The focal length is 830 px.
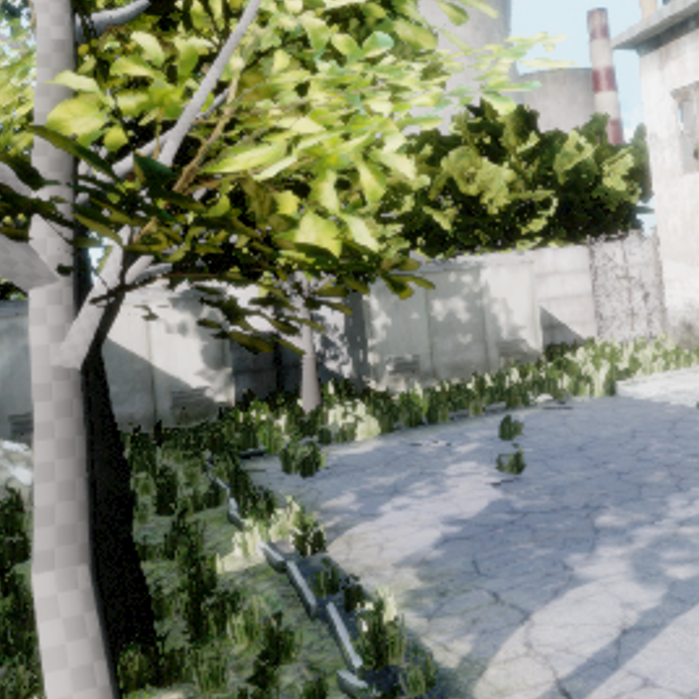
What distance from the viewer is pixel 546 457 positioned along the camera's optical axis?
44.9ft

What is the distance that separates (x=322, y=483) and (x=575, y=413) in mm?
5930

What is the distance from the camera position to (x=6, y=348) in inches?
824

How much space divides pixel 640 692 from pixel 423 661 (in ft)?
6.13

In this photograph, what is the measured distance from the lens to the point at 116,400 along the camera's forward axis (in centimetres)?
2163

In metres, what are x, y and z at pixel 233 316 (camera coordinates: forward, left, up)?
(3.18, 0.40, 0.14)

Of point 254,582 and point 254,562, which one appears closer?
point 254,582

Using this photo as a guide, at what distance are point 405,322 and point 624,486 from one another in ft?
41.6

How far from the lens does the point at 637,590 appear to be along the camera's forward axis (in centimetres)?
787

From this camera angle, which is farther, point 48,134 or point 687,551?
point 687,551

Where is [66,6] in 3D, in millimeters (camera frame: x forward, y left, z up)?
(3587, 1149, 1443)

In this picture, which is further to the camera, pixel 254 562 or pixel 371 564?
pixel 254 562

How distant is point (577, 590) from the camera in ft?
26.7

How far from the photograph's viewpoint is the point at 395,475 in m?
14.0

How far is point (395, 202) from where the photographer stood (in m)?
20.4

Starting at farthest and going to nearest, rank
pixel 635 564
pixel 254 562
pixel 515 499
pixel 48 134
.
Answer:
pixel 515 499 → pixel 254 562 → pixel 635 564 → pixel 48 134

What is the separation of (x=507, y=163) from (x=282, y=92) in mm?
24745

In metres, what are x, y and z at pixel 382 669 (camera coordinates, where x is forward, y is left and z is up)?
(7.30, -0.35, -2.57)

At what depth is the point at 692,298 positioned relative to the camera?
2388cm

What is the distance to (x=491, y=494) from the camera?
12020 mm

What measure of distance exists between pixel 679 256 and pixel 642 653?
65.1 ft

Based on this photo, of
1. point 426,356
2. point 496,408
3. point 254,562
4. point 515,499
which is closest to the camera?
point 254,562

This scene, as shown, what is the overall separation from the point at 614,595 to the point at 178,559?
5354 mm
